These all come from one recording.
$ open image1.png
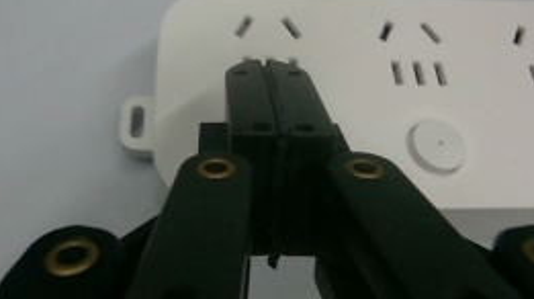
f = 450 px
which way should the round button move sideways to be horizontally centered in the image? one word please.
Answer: left
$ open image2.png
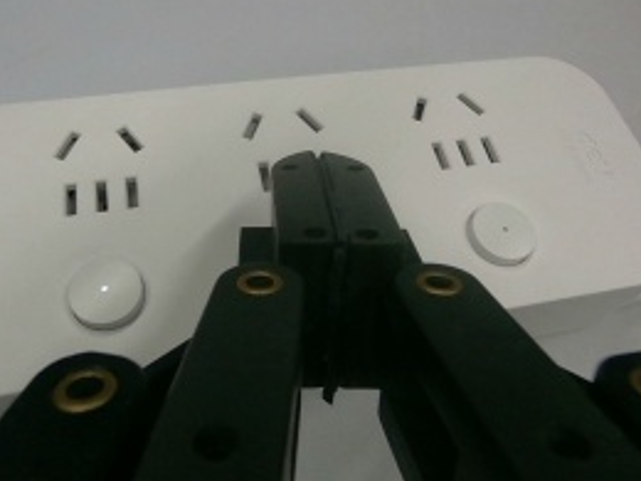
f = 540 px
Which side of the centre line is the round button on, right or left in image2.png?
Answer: left
